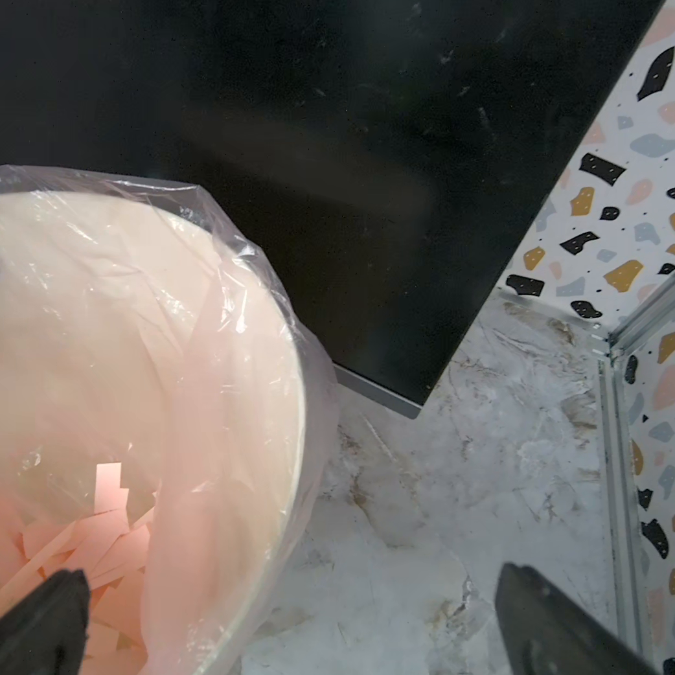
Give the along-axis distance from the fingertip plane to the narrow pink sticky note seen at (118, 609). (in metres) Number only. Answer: 0.145
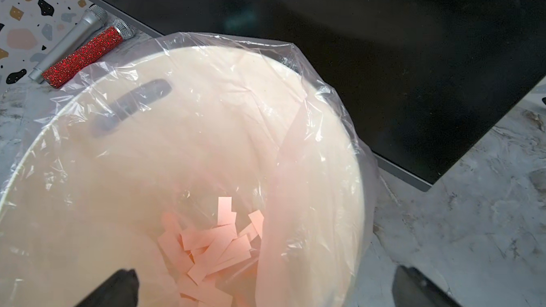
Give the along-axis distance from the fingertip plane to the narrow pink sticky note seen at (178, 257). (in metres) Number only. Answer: 0.172
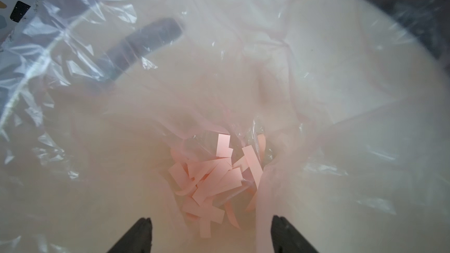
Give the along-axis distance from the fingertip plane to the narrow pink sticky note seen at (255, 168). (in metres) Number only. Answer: 0.172
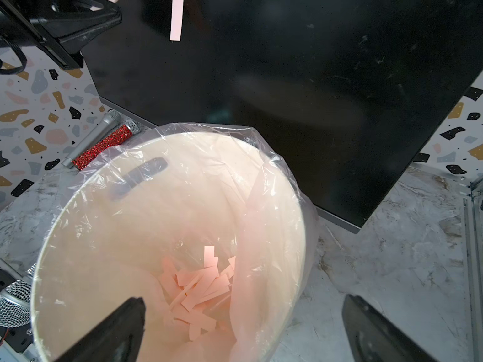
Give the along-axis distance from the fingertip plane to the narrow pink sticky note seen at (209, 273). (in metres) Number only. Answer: 0.216
